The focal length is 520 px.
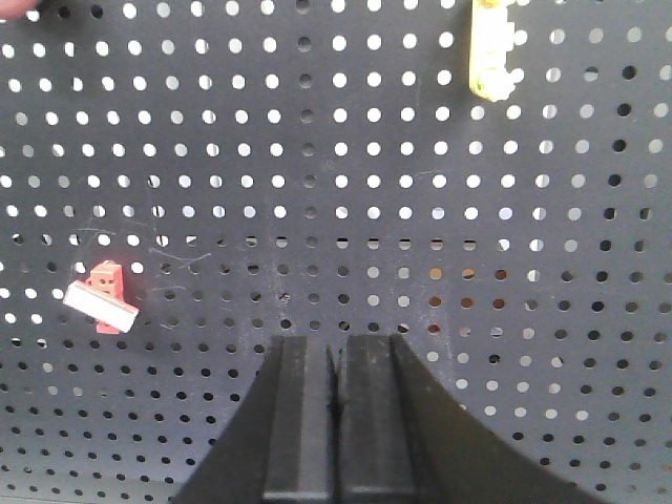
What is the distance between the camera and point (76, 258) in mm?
286

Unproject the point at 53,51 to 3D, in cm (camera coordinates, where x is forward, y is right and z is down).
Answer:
(25.2, -13.6, -8.9)

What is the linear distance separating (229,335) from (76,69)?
0.156 metres

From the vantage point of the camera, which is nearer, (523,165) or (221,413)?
(523,165)

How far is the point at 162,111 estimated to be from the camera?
25.5 cm

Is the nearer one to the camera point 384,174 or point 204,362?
point 384,174

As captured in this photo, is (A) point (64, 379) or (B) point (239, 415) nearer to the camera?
(B) point (239, 415)

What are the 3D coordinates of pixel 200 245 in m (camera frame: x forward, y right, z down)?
(0.276, -0.072, 0.005)

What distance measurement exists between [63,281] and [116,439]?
0.106 metres

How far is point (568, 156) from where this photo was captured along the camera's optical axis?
0.795ft

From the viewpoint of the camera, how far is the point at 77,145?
26.5 centimetres

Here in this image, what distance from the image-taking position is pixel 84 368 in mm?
308

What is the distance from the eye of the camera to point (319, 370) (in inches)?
3.80

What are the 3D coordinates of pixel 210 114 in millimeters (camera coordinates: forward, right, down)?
(253, -61, -59)

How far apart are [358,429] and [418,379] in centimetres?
1.7

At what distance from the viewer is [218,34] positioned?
0.792ft

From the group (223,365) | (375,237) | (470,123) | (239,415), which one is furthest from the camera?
(223,365)

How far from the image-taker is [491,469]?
0.219ft

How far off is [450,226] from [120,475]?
265mm

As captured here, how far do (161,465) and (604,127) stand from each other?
0.313 meters

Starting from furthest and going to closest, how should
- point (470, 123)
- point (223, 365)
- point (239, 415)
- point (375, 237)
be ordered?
point (223, 365)
point (375, 237)
point (470, 123)
point (239, 415)

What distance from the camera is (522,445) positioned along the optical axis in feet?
0.961

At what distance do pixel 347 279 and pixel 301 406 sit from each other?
18.7 centimetres
